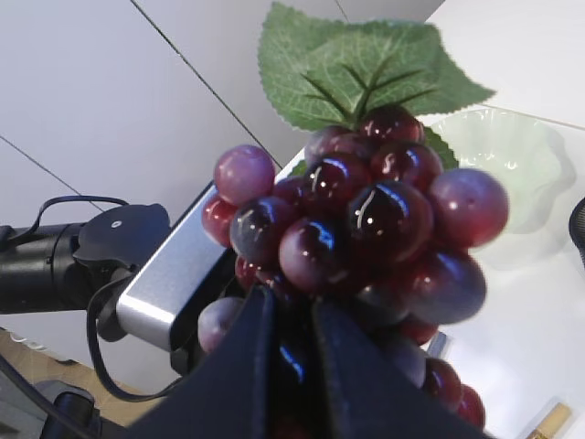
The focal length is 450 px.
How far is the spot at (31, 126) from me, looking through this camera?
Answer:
~103.8 centimeters
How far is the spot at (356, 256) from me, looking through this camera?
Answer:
~10.3 centimeters
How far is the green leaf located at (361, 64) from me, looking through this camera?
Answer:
~12.2 centimeters
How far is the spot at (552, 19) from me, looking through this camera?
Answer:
~72.6 centimeters
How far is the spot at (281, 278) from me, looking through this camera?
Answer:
~11.4 centimeters
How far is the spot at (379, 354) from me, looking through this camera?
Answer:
~8.3 centimeters
